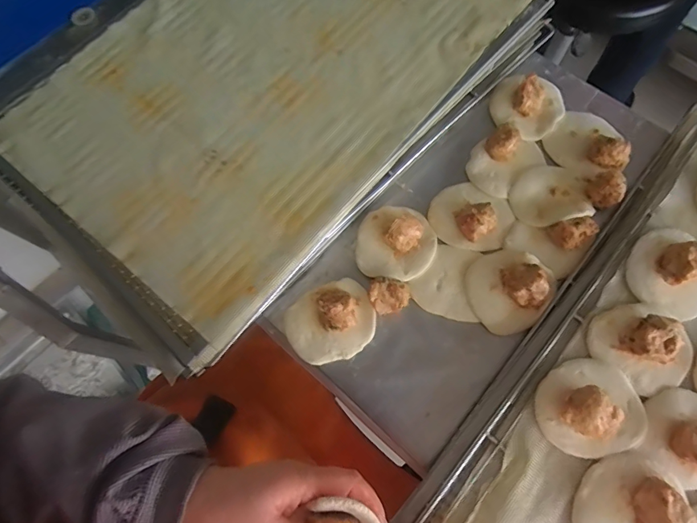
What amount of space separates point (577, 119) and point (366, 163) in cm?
26.9

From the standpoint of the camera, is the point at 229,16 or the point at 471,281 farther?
the point at 229,16

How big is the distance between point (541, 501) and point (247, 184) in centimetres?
41.3

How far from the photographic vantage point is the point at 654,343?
1.277 ft

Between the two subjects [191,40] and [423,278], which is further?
[191,40]

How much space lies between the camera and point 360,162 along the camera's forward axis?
46.6 centimetres

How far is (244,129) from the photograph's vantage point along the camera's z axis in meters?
0.483

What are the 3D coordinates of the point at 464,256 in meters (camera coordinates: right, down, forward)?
(0.130, -0.005, 0.482)

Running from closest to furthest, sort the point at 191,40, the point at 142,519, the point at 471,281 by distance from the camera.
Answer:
the point at 142,519 → the point at 471,281 → the point at 191,40

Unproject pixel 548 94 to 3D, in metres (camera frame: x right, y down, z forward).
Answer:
(0.246, -0.205, 0.531)

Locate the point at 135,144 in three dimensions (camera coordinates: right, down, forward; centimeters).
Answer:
(-23.6, -12.9, 47.8)

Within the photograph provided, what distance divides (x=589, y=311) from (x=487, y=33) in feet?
1.088

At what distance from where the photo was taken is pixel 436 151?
0.542m

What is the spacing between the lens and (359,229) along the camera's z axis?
50.1 cm

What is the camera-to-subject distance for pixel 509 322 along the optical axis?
0.458m

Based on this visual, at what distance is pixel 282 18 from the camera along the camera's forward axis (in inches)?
20.45

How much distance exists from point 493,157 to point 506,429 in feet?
0.987

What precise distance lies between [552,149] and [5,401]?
58.1cm

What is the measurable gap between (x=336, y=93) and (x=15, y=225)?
1.058m

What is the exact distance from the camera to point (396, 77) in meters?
0.493

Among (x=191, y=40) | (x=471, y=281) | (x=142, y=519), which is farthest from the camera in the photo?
(x=191, y=40)

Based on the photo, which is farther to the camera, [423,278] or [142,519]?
[423,278]

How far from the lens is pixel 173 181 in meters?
0.459
